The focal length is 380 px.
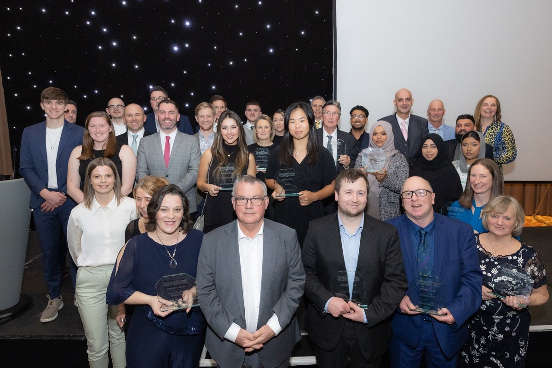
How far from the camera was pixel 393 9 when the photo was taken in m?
5.64

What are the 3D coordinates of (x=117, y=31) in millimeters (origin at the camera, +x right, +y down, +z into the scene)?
(-2374, -2278, 5684)

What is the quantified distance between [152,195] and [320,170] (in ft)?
4.28

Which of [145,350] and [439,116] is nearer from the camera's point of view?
[145,350]

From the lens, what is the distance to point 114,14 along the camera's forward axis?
5.64 metres

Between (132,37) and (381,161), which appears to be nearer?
(381,161)

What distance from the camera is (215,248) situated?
201 cm

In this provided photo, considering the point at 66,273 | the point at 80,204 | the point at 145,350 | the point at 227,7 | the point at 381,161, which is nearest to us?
the point at 145,350

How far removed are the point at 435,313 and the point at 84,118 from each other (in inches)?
222

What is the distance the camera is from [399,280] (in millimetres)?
2059

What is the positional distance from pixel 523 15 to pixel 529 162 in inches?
89.6

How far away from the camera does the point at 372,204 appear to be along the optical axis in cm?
335

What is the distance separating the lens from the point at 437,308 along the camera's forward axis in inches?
79.3

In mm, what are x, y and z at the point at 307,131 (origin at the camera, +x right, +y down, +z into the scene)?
(250, -415, 3021)

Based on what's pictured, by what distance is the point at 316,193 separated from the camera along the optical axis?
2.94 meters

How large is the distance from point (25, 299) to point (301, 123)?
307 centimetres

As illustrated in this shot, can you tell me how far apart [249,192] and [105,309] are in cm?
137

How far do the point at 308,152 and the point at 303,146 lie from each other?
0.27 ft

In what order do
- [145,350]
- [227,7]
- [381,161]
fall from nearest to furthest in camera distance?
[145,350]
[381,161]
[227,7]

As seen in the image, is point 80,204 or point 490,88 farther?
point 490,88

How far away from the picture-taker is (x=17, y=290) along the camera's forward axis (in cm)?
343

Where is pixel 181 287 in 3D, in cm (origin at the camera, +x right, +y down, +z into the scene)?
(-49, 54, 198)

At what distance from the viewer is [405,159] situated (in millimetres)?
3461
